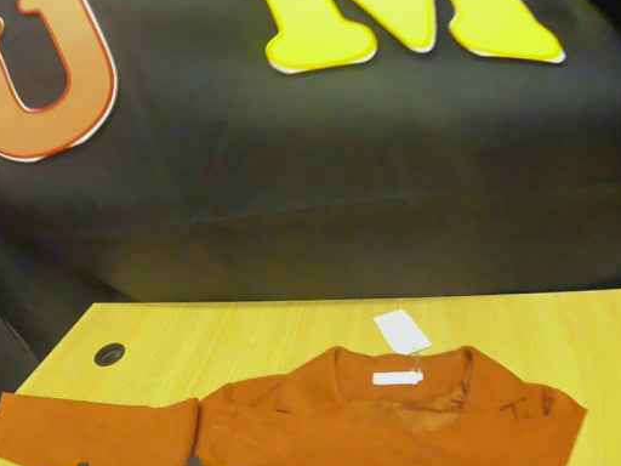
- I need to know which of the long-sleeved shirt at (x=385, y=450) and pixel (x=450, y=175) is farther from the camera.
- Pixel (x=450, y=175).
- Is it the pale wood counter at (x=251, y=330) or pixel (x=123, y=410) that's closer to the camera?
- Pixel (x=123, y=410).
- So how far away from us is pixel (x=345, y=450) in this picture? (in centimeters)
- ~31.7 centimeters.
- Estimate the distance that separates the long-sleeved shirt at (x=385, y=450) and the pale wood counter at (x=251, y=330). (in centimeters)
- ~28.1 centimeters.
- Which has more distance from the camera: pixel (x=275, y=390) or pixel (x=300, y=200)?
- Pixel (x=300, y=200).
- Give the depth of pixel (x=340, y=364) relative to the camera. (in centimeters)
- ~43.3 centimeters.
- Depth estimate for pixel (x=46, y=289), please. (in centimeters)
- ~60.3 centimeters.
